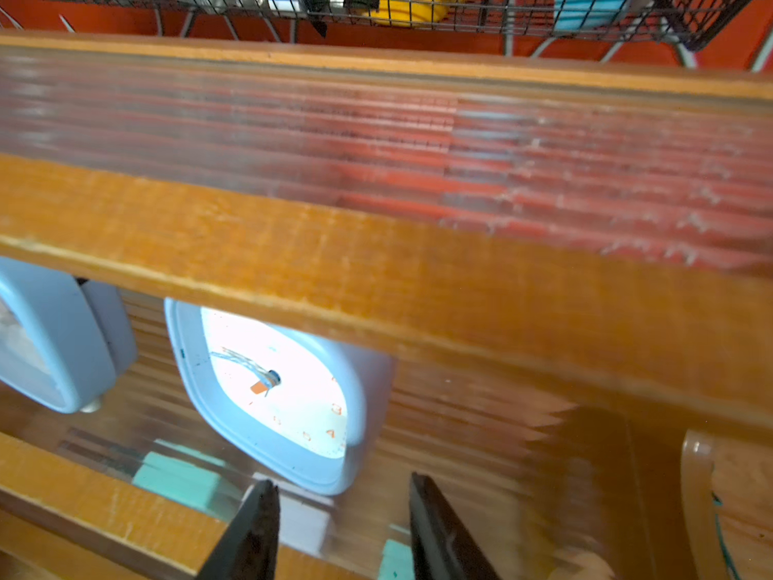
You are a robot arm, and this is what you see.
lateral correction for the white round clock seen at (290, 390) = Left.
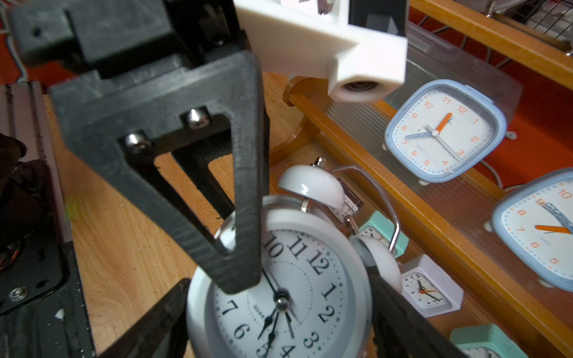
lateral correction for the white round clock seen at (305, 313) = Right.
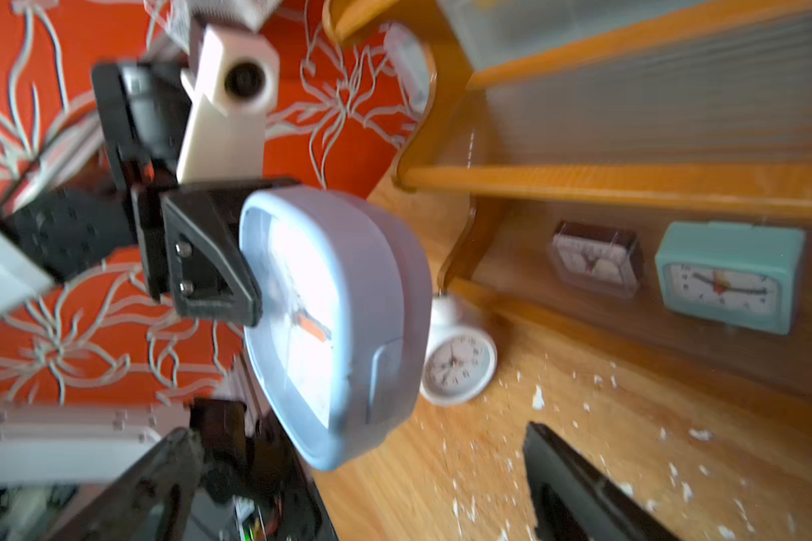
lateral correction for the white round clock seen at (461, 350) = Right.
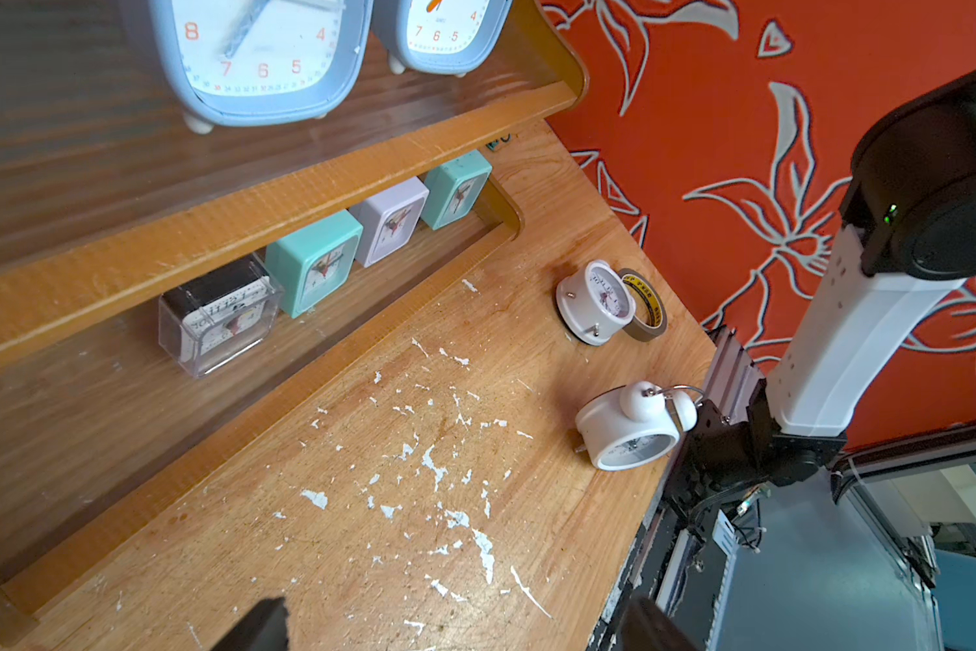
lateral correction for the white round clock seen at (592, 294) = Right.
